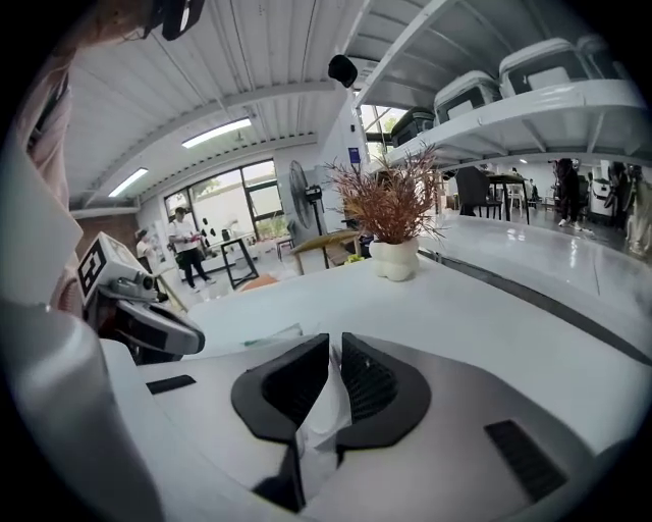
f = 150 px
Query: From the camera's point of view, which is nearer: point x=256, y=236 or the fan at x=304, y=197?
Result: The fan at x=304, y=197.
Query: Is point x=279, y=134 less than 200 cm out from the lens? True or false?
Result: False
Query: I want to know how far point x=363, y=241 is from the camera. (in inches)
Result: That's 57.1 in.
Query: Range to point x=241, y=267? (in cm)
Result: Looks like 306.0 cm.
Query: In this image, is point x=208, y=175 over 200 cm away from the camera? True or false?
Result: True
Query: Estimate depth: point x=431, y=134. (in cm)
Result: Approximately 35.3 cm.
